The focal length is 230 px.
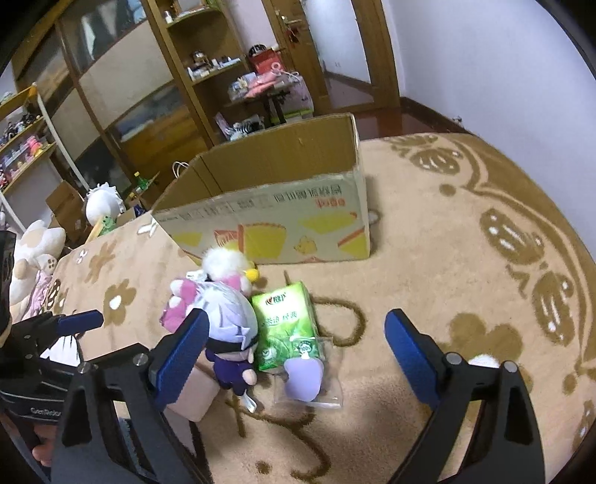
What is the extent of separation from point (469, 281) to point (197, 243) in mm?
310

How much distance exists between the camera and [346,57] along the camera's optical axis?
4.951 ft

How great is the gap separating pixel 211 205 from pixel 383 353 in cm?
20.6

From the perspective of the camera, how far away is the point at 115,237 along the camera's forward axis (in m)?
0.51

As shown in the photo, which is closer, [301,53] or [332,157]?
[332,157]

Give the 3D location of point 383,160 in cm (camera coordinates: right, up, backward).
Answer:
(14.3, 14.4, -34.5)

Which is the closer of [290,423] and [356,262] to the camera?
[290,423]

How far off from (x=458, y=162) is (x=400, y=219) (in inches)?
7.51

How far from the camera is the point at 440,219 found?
0.766 feet

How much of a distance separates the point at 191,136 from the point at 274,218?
4.542ft

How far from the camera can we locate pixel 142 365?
0.06m

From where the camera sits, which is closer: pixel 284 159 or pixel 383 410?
pixel 383 410

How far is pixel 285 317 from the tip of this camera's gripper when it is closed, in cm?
6.7

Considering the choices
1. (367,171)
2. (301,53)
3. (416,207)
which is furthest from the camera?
(301,53)

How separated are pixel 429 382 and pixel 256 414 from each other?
172 millimetres

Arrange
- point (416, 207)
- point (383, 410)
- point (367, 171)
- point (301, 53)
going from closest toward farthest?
point (383, 410) < point (416, 207) < point (367, 171) < point (301, 53)

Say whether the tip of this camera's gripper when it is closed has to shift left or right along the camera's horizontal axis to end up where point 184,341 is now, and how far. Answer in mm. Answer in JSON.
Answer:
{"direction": "left", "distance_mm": 47}

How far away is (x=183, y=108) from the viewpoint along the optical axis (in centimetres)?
109.4

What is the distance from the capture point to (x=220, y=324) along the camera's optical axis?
15.7 cm

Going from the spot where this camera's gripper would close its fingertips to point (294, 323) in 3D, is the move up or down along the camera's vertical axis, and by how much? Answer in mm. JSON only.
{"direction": "down", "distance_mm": 27}

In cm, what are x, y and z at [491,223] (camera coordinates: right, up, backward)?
(23.7, 2.9, -20.5)

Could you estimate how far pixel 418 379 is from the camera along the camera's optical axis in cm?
6.9

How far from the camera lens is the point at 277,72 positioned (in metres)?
0.93

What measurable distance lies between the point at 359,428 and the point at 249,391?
107mm

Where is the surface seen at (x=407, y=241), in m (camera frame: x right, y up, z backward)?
(0.121, 0.007, -0.233)

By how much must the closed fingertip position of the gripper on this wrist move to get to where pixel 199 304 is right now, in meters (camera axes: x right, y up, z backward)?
(-0.078, -0.008, -0.037)

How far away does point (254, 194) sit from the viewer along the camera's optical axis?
190 mm
